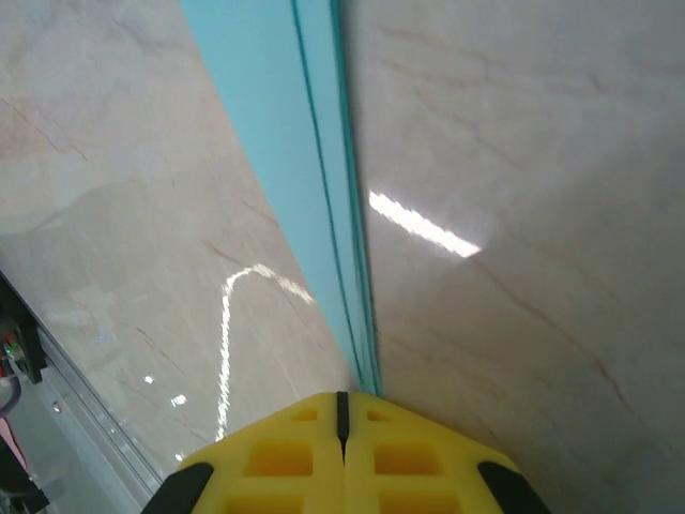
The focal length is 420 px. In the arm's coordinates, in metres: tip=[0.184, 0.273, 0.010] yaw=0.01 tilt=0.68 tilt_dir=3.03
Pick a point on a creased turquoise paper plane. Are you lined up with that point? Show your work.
Creased turquoise paper plane: pixel (272, 53)
Spot straight below the gripper: (353, 408)
Gap right in the image ~ -0.013 m
Gap up in the image ~ 0.073 m
Image right, in the arm's axes = (cos(yaw), sin(yaw)) = (cos(0.01), sin(0.01)) = (1.000, 0.010)
Image up, in the arm's axes = (-sin(yaw), cos(yaw)) = (-0.010, 1.000)
Move = gap right * image right + gap up * image up = -0.013 * (1.000, 0.010) + 0.073 * (-0.010, 1.000) = (-0.014, 0.073) m
New position = tip + move = (0.184, 0.273) + (-0.014, 0.073) = (0.170, 0.346) m
Length of the move = sqrt((-0.014)**2 + 0.073**2) = 0.074 m
Lined up (within 0.02 m)? 0.074 >= 0.02, so no
